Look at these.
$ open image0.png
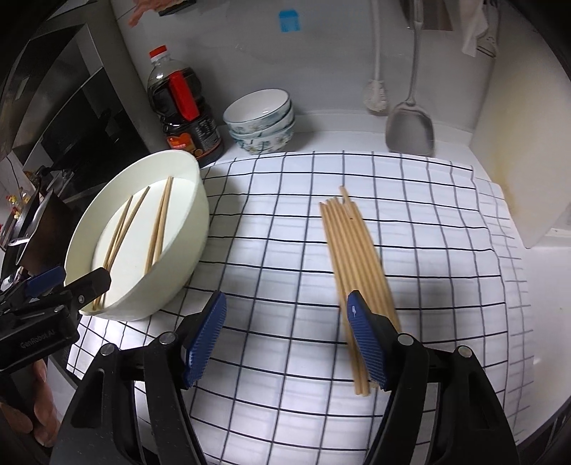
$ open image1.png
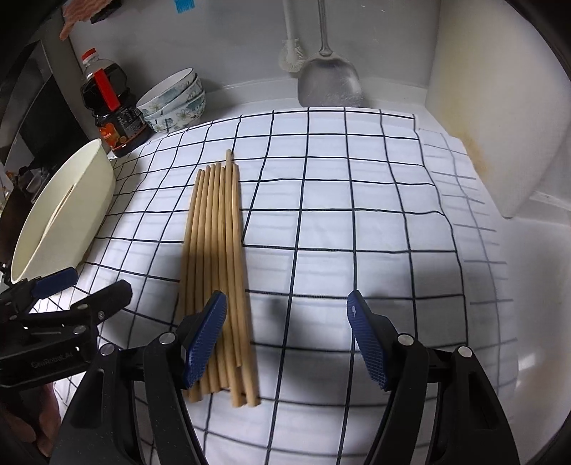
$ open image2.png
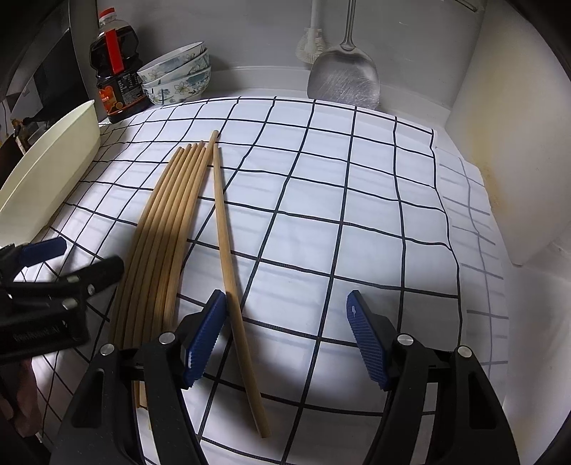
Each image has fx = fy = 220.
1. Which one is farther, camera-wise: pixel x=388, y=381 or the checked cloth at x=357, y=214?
the checked cloth at x=357, y=214
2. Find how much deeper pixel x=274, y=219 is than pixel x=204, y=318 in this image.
roughly 7 centimeters
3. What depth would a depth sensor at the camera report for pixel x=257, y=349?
roughly 11 centimeters
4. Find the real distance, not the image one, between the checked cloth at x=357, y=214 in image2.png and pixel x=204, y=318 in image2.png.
roughly 12 centimeters
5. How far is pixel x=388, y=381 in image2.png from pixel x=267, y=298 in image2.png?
roughly 8 centimeters
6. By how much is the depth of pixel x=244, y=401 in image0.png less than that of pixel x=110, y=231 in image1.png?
4 centimeters
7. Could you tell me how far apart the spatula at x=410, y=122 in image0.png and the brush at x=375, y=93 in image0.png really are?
roughly 9 centimeters
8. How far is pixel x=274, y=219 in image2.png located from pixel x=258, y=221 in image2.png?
roughly 1 centimeter
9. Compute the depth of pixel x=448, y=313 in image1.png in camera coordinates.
roughly 13 centimeters
